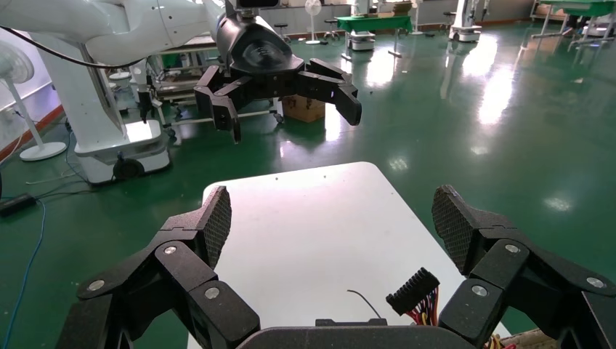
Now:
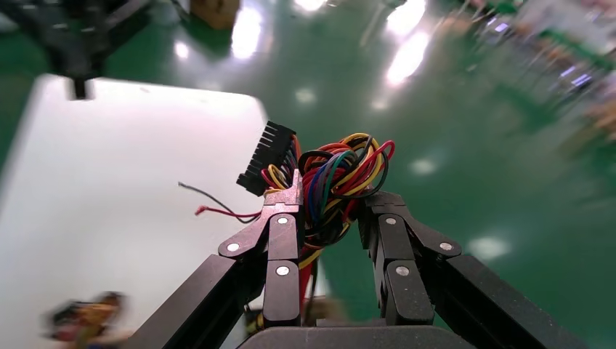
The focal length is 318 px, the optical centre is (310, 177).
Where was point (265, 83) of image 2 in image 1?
[362, 155]
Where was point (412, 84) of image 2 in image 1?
[511, 117]
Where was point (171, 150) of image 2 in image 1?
[311, 222]
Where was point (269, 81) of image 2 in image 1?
[364, 152]
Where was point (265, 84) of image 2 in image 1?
[362, 156]
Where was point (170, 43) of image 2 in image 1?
[275, 145]
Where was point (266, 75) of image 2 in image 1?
[360, 148]
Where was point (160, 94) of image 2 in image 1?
[289, 178]
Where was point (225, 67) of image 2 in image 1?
[324, 150]
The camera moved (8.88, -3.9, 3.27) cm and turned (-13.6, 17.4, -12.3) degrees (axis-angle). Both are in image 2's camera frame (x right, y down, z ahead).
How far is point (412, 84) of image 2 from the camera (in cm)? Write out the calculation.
Same point in image 1: (511, 117)
Lens distortion: small
With the camera's turn undone = (511, 117) rotated by (13.6, -17.4, 12.3) degrees = (417, 80)
Shift in x = 417 - 412 = 5 px, too small to triangulate
Depth: about 322.5 cm
